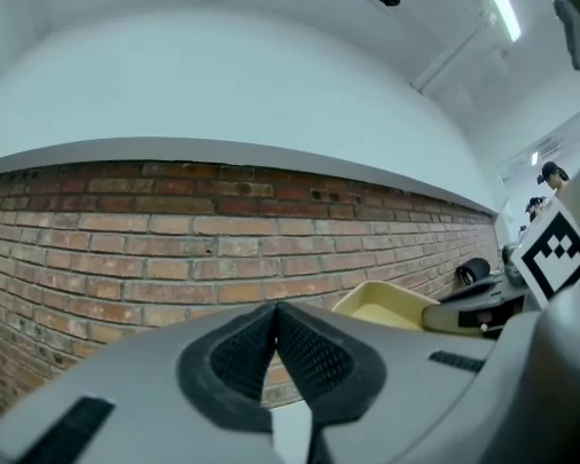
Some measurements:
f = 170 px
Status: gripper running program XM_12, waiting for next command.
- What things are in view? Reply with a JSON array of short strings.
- ["brick wall", "white upper wall", "ceiling light", "yellow tray", "black-and-white marker", "gripper fingers", "grey table", "people in dark caps"]
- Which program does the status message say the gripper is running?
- XM_12
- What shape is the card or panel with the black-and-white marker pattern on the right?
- It looks like a flat square, tilted at an angle.
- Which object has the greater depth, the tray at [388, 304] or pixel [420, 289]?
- Pixel [420, 289]
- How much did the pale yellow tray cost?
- Can't tell from the photo.
